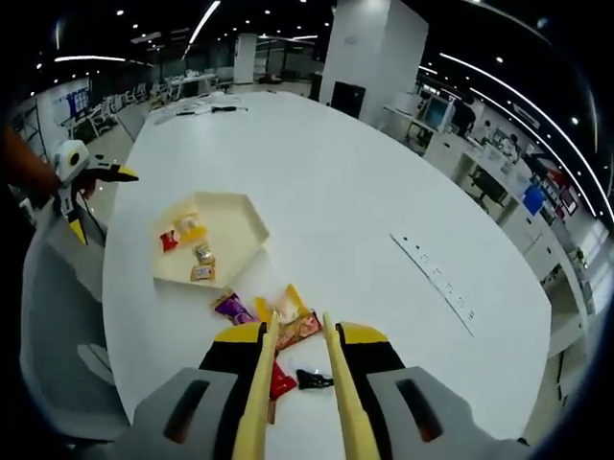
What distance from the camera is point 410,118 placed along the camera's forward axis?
1.81 m

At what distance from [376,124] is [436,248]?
8.605 ft

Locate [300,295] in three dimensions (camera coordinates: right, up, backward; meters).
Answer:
(-0.003, -0.091, -0.293)

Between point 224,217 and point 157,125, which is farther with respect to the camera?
point 157,125

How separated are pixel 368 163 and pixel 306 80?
5816 millimetres

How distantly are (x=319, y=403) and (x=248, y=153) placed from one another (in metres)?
0.62

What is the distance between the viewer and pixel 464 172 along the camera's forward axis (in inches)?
71.34

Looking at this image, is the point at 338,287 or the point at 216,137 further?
the point at 216,137

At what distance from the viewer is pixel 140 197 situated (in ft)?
1.25

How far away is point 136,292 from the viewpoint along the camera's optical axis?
0.24 m

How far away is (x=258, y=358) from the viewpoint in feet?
0.23

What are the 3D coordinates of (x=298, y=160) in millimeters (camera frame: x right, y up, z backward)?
(-12, 218, -568)

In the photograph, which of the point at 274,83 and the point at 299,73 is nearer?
the point at 299,73

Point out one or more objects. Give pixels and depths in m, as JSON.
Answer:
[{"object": "big white table", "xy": [365, 182], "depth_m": 0.537}, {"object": "loose sweets", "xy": [288, 326], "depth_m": 0.242}]

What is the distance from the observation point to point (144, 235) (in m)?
0.32

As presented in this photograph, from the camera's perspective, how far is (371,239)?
0.39m

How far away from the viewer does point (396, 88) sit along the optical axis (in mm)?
2113

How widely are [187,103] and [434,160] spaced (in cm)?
232.6
